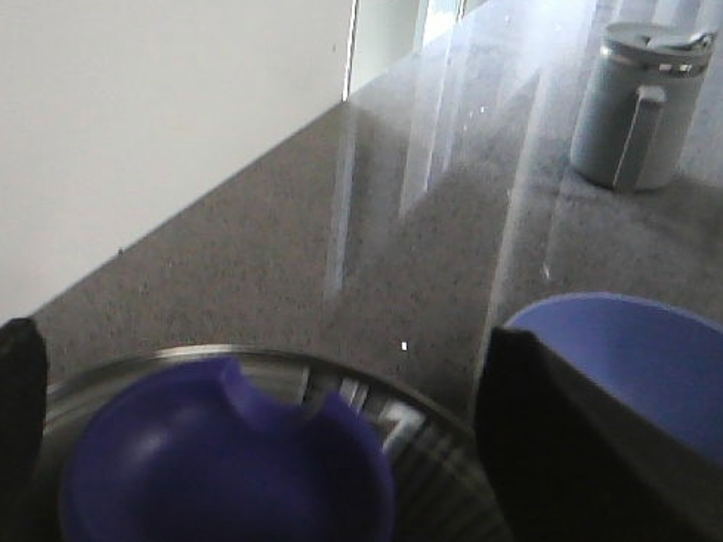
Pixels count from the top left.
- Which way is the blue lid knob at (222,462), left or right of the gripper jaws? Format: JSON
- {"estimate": "left"}
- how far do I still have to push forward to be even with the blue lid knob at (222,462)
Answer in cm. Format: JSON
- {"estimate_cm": 5.4}
